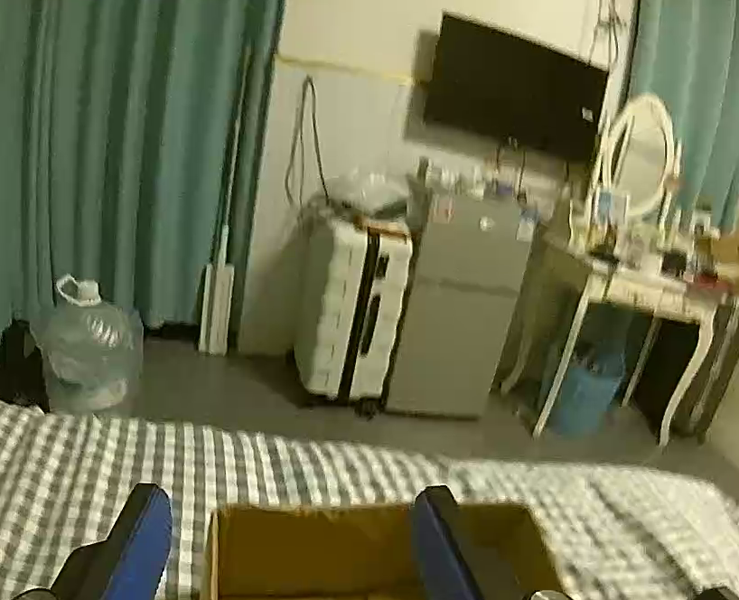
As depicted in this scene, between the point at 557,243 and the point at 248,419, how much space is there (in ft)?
4.214

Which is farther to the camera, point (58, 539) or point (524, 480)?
point (524, 480)

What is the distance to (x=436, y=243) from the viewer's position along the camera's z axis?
173.7 cm

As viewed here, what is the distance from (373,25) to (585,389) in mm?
1513

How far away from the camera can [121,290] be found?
202.6 cm

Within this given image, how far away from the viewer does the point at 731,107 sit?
2055 mm

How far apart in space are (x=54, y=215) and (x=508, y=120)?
1.738 meters

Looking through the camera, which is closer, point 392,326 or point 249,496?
point 249,496

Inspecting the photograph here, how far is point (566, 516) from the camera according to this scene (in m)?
0.515

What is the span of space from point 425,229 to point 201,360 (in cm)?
98.3

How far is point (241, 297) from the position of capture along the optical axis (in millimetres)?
2117

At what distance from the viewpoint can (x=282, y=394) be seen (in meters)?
1.925

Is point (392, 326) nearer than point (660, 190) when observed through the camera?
Yes

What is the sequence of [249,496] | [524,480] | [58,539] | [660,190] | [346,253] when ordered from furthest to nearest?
[660,190], [346,253], [524,480], [249,496], [58,539]

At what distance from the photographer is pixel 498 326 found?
190.4 centimetres

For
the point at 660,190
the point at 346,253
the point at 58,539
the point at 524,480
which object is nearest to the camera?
the point at 58,539

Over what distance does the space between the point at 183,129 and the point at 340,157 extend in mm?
580

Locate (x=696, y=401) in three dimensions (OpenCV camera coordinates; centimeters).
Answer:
(145.3, 39.7, 211.1)

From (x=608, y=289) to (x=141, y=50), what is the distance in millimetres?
1831

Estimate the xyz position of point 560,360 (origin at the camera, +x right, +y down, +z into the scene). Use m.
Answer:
(0.699, 0.207, 1.937)

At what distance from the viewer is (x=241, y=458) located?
0.476 metres

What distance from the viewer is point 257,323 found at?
215.7 centimetres

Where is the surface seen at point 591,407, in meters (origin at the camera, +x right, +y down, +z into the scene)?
(0.857, 0.389, 1.984)
